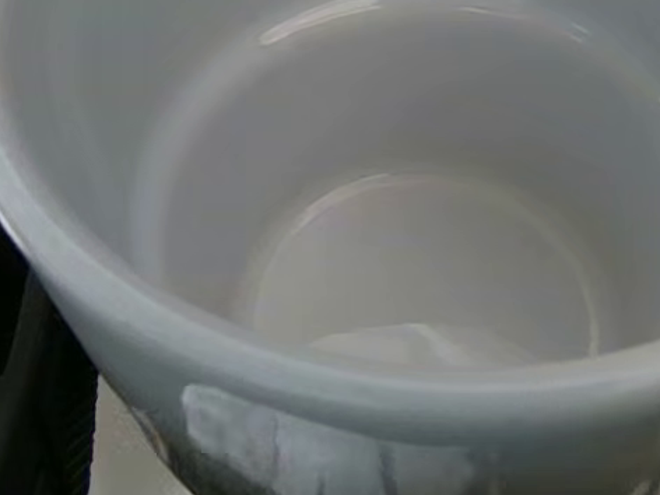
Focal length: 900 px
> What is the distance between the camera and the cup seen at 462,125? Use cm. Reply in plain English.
The camera depth at the cup seen at 462,125 is 13.0 centimetres.
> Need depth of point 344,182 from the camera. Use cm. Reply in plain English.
The camera depth at point 344,182 is 13.4 centimetres.
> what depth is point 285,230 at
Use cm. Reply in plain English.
In camera coordinates, point 285,230 has a depth of 13.1 centimetres.
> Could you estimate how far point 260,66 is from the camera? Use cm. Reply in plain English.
In camera coordinates, point 260,66 has a depth of 12.1 centimetres.
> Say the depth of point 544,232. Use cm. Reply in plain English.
The range from the camera to point 544,232 is 13.0 centimetres.
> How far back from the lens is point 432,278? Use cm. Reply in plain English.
The distance between the lens and point 432,278 is 12.8 centimetres.
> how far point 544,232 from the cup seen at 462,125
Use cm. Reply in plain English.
Measured in 3D, the distance from point 544,232 to the cup seen at 462,125 is 1.9 centimetres.
